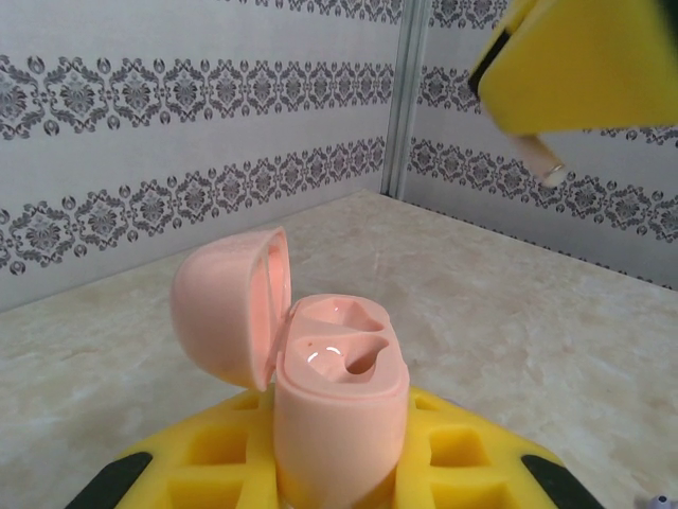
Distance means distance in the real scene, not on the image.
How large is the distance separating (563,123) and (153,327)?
412 mm

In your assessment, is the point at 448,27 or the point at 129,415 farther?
the point at 448,27

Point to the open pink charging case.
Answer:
(341, 381)

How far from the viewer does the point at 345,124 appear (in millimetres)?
735

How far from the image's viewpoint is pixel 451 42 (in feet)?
2.396

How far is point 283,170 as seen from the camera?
2.157 feet

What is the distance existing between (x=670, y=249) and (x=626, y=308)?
0.188m

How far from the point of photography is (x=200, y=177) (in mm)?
547

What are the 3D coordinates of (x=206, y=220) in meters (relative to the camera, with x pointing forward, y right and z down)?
(0.577, -0.174, -0.053)

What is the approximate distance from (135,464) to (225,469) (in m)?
0.013

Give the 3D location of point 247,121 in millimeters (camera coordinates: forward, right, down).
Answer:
(574, -117, -188)

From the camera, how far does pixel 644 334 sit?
1.522ft

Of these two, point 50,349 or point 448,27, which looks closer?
point 50,349

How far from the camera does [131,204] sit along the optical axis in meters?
0.488

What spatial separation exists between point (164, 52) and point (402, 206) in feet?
1.540

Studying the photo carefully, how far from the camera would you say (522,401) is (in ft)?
1.187

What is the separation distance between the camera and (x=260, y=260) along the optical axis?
0.071 m

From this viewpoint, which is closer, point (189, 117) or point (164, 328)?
point (164, 328)
